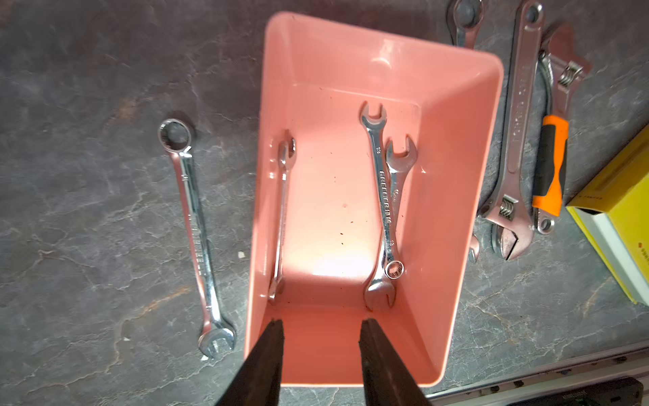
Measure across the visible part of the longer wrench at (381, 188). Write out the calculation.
Real span ~ 15.8 cm
Opposite edges: (373, 118), (392, 278)
Span in the image = sqrt((392 - 373)**2 + (278 - 118)**2) = 161 px
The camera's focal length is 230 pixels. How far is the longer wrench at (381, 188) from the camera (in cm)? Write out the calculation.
Distance from the camera = focal length * real span / span in the image = 230 * 15.8 / 161 = 22.6 cm
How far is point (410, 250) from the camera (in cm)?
23.3
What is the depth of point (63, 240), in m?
0.215
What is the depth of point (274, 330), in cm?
8.5
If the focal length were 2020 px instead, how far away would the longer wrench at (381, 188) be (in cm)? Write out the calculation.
Distance from the camera = focal length * real span / span in the image = 2020 * 15.8 / 161 = 198.2 cm
